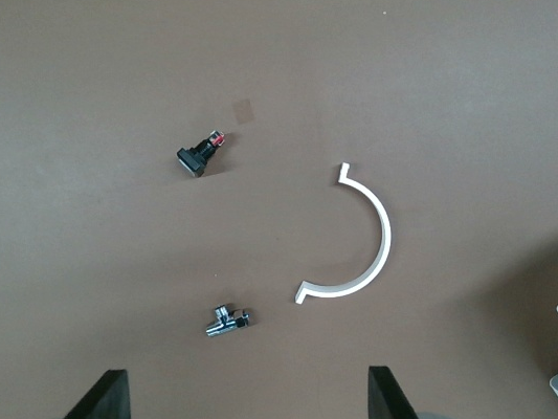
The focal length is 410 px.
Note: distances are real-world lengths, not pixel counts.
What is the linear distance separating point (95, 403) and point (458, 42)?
1.785 feet

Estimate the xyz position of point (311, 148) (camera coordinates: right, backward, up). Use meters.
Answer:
(0.042, -0.528, 0.079)

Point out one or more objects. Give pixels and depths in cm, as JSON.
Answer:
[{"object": "small metal fitting", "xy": [227, 323], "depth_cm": 54.0}]

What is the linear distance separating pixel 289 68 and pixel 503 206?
326 mm

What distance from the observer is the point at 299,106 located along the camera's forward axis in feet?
1.720

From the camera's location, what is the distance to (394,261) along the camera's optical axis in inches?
21.04

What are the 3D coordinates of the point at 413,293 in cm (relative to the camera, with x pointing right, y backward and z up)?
(17.8, -53.7, -11.3)

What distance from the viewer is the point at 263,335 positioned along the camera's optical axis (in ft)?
1.816

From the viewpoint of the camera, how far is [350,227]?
53.4 centimetres

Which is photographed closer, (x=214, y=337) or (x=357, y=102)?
(x=357, y=102)

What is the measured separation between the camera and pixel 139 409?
57.4cm

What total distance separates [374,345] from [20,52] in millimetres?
615

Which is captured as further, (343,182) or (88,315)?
(88,315)

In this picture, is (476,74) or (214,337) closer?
(476,74)

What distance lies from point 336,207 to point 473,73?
0.778 feet

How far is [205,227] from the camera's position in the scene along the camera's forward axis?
0.545 m

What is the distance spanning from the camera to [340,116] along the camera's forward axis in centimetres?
52.2

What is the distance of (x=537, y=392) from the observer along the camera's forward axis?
0.539 m
